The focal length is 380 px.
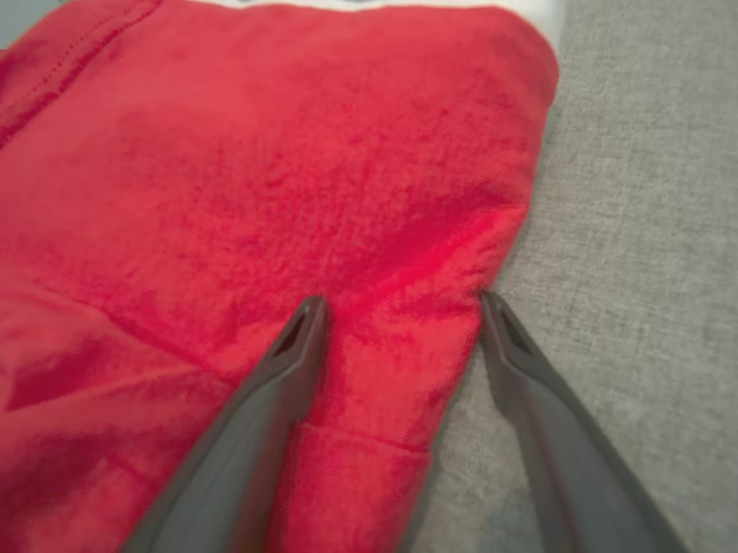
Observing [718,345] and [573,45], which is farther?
[573,45]

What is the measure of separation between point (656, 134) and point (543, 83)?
39 millimetres

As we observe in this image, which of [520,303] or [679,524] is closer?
[679,524]

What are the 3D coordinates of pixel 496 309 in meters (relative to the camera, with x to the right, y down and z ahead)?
(0.030, 0.008, 0.088)

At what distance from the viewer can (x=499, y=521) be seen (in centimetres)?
7.4

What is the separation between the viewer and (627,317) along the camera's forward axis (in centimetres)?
8.3

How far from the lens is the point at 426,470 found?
79 millimetres

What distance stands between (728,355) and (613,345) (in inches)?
0.86

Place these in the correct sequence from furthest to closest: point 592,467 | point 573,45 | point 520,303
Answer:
point 573,45, point 520,303, point 592,467

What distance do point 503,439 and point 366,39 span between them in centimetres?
10.2

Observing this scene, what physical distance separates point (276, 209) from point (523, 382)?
0.072m

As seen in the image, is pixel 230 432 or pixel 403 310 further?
pixel 403 310

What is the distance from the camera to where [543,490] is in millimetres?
65

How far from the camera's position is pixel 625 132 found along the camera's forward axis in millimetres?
107

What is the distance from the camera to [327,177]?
0.317ft

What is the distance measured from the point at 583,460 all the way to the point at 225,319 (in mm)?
85

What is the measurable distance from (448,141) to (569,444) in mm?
70

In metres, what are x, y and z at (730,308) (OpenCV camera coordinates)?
(0.079, 0.007, 0.077)

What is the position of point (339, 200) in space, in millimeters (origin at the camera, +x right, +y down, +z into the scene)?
(-7, -19, 96)

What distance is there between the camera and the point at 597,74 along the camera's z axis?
121mm

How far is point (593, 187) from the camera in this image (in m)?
0.101

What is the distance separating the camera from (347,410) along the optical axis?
0.284ft

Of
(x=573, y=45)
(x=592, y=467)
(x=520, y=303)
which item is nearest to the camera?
(x=592, y=467)
